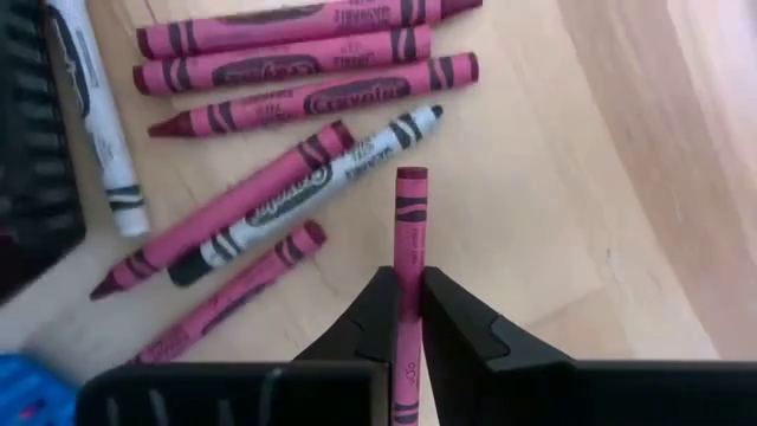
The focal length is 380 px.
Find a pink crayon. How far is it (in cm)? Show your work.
Pixel: (398, 46)
Edge pixels: (135, 81), (430, 42)
Size in pixels = sqrt((430 - 135)**2 + (81 - 42)**2) = 298 px
Real size ~ 7.9 cm
Distance from the camera = focal length * real size / size in pixels = 380 * 7.9 / 298 = 10.1 cm
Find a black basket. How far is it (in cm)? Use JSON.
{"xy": [43, 230], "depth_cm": 9.5}
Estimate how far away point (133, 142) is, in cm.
10.8
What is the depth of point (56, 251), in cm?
9.9
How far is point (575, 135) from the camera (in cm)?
11.0
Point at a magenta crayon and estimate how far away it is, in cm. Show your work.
Pixel: (445, 72)
Edge pixels: (149, 133), (478, 66)
Size in pixels = sqrt((478 - 149)**2 + (133 - 66)**2) = 336 px
Real size ~ 9.3 cm
Distance from the camera = focal length * real size / size in pixels = 380 * 9.3 / 336 = 10.5 cm
